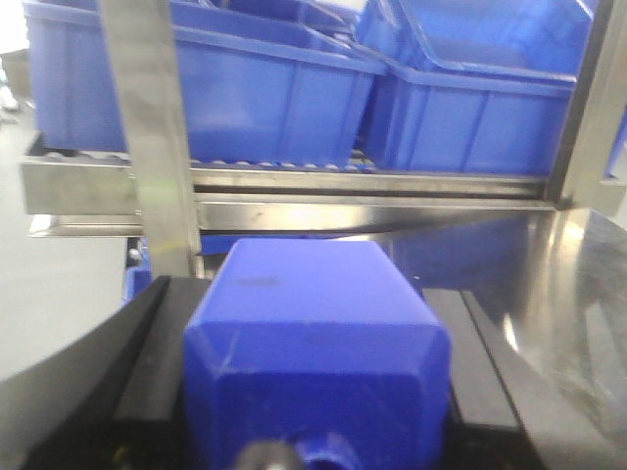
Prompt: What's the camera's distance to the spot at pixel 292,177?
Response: 0.665m

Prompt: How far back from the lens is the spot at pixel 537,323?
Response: 0.518m

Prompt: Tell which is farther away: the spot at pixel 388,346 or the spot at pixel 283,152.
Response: The spot at pixel 283,152

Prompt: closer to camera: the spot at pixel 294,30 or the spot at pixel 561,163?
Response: The spot at pixel 561,163

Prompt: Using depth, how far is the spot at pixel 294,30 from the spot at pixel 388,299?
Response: 0.873m

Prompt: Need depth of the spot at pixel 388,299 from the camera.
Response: 0.090m

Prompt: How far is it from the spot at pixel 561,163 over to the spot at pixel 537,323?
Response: 0.334m

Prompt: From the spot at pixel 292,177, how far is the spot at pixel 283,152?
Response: 0.074m

